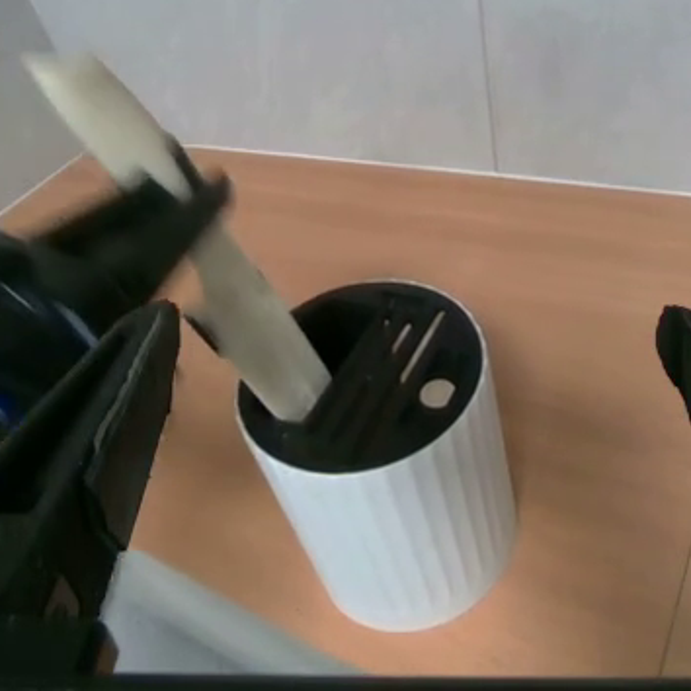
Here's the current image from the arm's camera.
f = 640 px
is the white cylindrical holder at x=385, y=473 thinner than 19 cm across Yes.
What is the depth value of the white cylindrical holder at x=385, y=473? Approx. 32.7 cm.
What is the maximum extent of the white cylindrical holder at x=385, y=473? Approx. 24.1 cm.
